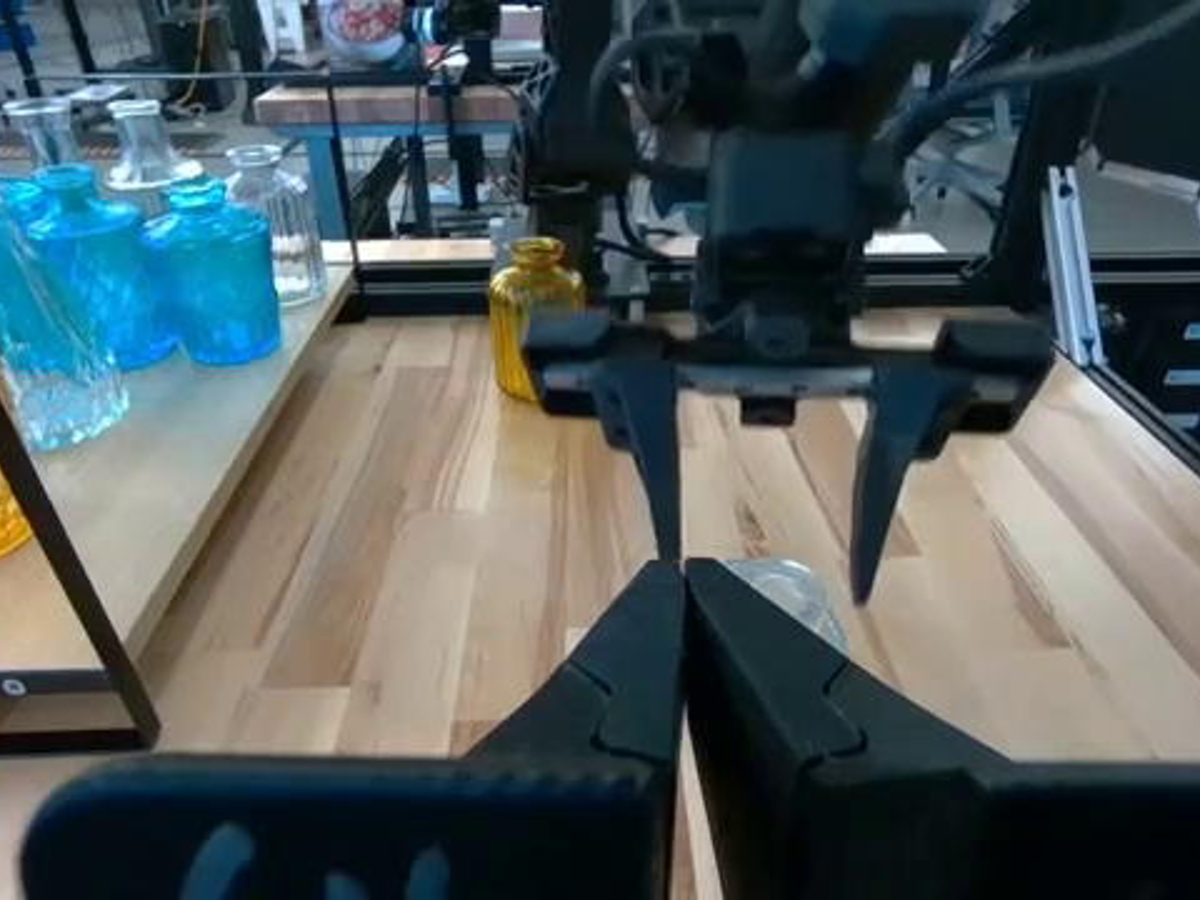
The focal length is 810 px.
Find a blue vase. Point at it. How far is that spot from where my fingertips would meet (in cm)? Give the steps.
Where the fingertips would meet: pixel (690, 598), depth ≈ 11.0 cm
Blue vase: pixel (206, 241), depth ≈ 44.1 cm
Forward = object depth - fingertip depth = 44.1 - 11.0 = 33.1 cm
Right of the fingertips ≈ -23.4 cm
Down from the fingertips ≈ -13.7 cm
Straight-line distance = √(forward² + right² + down²) = √(33.1² + (-23.4)² + (-13.7)²) = 42.8 cm
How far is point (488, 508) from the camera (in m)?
0.438
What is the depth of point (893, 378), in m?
0.269
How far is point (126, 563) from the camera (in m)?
0.333
